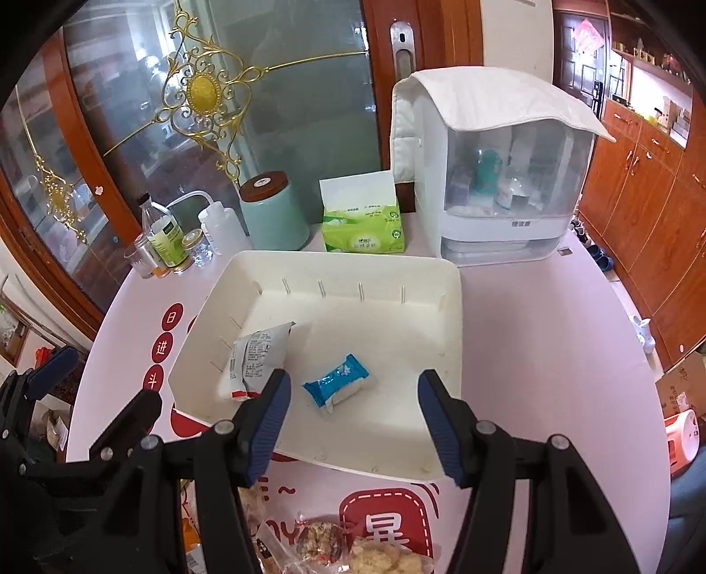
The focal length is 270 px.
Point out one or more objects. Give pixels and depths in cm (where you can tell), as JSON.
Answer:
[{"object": "grey-white snack packet", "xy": [253, 358], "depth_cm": 30.2}, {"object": "nut bar", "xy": [321, 541]}, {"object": "small blue candy packet", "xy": [337, 382], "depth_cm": 30.0}, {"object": "white tray", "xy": [335, 264], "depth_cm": 35.0}]

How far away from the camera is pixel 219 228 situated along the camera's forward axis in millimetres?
423

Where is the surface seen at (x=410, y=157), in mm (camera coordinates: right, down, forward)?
(91, -237, 385)

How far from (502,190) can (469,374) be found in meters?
0.247

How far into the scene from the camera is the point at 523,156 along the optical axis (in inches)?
10.23

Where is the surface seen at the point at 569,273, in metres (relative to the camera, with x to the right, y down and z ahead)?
(0.390, -0.054, 0.371)

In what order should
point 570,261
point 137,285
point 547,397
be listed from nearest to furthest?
1. point 547,397
2. point 570,261
3. point 137,285

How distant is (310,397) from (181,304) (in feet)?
1.095

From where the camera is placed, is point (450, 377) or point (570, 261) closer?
point (450, 377)

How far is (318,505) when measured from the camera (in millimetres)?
234

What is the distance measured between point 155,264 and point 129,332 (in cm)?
16.4

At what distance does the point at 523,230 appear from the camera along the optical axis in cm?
31.8

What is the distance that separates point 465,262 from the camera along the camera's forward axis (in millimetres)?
404

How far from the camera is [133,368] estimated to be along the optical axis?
1.214ft

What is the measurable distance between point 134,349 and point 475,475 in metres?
0.578

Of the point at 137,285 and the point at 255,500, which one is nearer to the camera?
the point at 255,500

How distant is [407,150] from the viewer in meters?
0.375

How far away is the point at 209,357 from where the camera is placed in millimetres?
320
